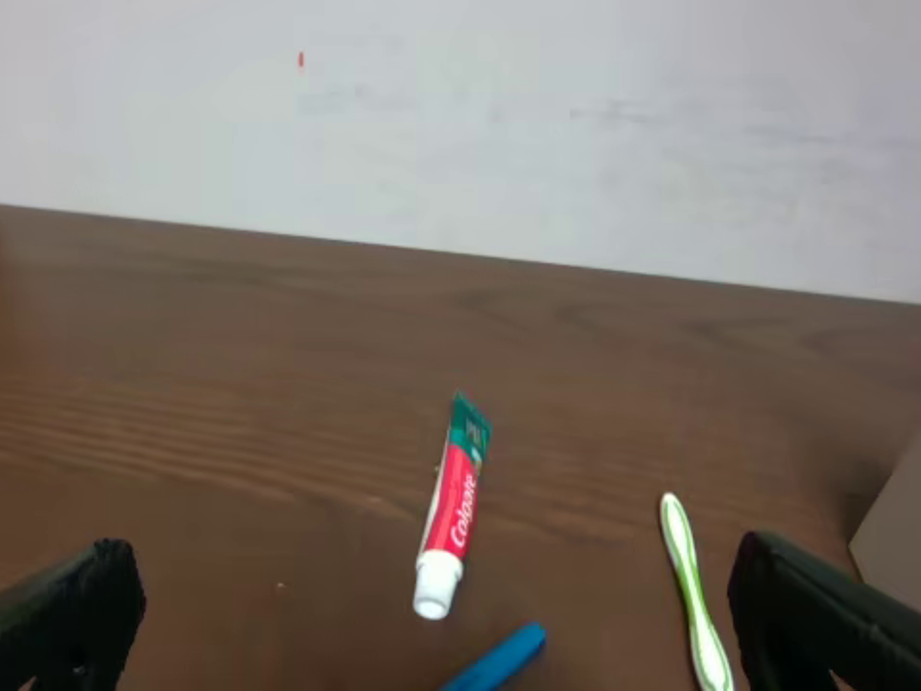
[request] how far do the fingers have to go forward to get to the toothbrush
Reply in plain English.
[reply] In the gripper's forward direction, the gap from the tips to the toothbrush measures 158 mm.
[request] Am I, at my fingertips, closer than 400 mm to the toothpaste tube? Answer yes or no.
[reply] Yes.
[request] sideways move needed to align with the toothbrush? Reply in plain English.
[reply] Laterally, the toothbrush lies away from the gripper tips by 128 mm to the right.
